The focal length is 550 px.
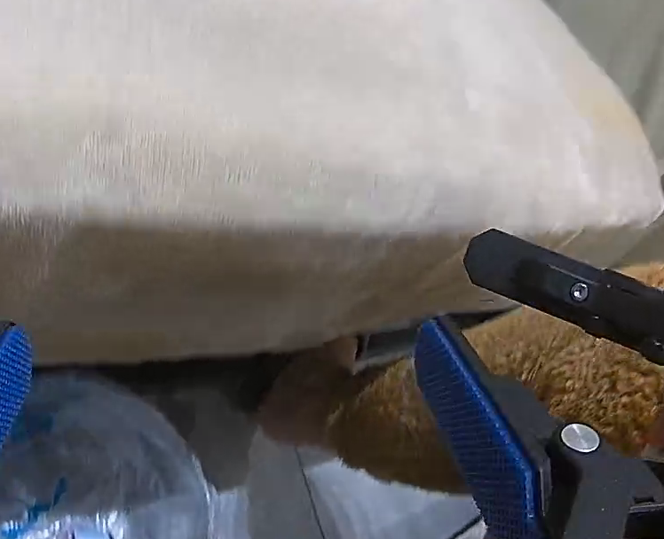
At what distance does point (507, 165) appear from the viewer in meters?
0.365

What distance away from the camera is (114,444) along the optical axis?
1.632ft

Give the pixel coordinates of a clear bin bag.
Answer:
(82, 522)

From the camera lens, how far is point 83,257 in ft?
0.597

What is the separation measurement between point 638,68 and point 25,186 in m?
1.454

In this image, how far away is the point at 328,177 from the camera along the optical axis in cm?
24.2

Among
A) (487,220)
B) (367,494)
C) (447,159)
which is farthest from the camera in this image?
(367,494)

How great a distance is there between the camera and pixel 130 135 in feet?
0.582

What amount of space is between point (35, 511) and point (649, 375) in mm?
520

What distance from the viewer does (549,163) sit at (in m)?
0.422

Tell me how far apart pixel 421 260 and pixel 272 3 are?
0.172 meters

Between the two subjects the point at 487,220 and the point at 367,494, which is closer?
the point at 487,220

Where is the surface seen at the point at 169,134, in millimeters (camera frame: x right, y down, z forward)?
(-59, -49, 188)

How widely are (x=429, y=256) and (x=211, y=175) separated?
0.557ft

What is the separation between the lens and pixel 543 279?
0.530ft

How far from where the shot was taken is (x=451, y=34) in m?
0.387

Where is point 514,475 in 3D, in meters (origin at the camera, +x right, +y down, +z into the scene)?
(0.030, 0.034, 0.081)

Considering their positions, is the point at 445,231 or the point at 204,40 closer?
the point at 204,40
